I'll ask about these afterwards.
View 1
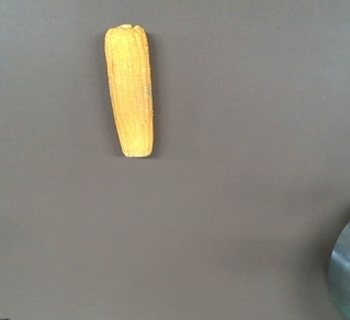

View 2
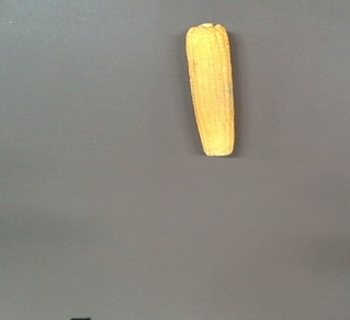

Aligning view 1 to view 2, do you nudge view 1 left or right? right
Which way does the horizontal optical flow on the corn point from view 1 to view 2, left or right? right
